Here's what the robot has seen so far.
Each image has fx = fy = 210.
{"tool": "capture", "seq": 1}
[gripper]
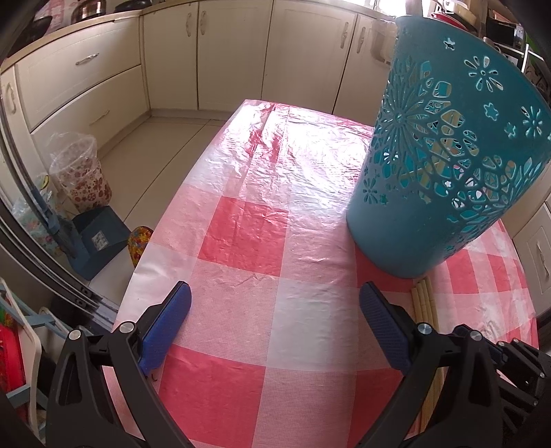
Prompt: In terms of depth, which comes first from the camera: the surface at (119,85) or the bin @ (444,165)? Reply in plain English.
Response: The bin @ (444,165) sits closer.

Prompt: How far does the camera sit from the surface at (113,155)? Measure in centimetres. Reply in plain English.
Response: It's 84.9cm away.

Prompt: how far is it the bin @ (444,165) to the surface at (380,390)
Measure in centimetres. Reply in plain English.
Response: Best guess: 13.2cm.

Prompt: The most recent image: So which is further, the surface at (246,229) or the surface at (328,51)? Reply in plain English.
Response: That's the surface at (328,51).

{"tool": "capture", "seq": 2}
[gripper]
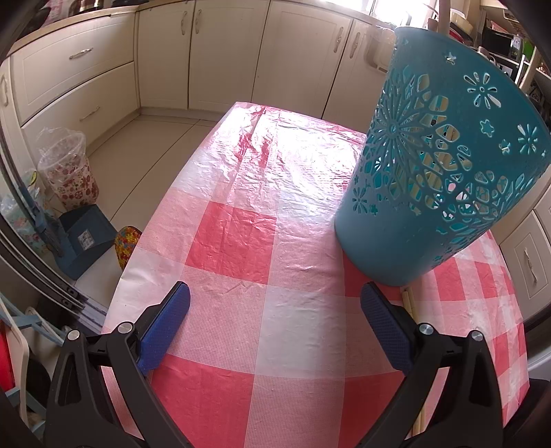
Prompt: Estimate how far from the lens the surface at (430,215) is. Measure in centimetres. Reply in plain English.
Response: Looks like 8.9cm.

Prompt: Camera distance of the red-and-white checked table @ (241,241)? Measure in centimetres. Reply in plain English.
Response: Roughly 14.6cm.

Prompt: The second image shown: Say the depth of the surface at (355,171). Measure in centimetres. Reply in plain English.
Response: I'd say 14.3cm.

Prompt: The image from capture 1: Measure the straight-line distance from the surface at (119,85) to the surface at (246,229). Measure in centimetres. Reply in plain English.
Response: My estimate is 121.9cm.

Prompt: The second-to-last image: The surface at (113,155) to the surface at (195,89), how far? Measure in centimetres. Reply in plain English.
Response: About 57.5cm apart.

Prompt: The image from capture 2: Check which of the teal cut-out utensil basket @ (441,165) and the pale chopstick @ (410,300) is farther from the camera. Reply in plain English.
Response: Looks like the pale chopstick.

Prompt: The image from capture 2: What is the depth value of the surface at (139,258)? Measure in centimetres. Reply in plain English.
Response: 11.7cm.

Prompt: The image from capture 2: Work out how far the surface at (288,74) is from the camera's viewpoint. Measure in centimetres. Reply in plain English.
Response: 82.0cm.

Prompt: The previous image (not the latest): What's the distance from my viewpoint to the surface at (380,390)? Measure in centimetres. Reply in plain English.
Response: That's 8.9cm.

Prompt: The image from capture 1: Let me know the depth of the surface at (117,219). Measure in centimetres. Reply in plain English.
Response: It's 61.8cm away.

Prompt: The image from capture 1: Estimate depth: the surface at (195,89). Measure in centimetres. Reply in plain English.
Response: 94.2cm or so.

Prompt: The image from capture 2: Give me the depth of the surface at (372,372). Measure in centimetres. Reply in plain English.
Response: It's roughly 10.2cm from the lens.

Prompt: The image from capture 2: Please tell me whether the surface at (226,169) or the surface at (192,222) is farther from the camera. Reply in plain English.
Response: The surface at (226,169) sits farther back.

